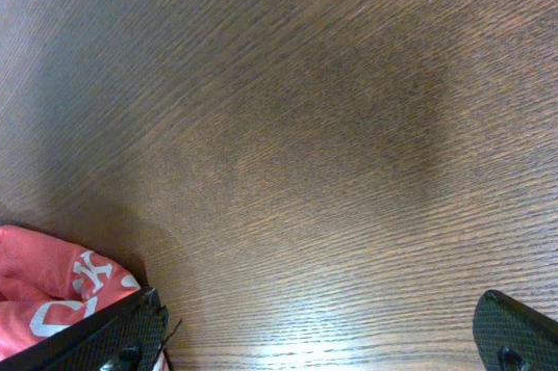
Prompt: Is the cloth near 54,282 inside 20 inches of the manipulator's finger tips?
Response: Yes

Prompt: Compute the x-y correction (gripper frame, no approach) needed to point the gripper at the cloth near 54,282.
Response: 8.9 inches to the left and 4.9 inches down

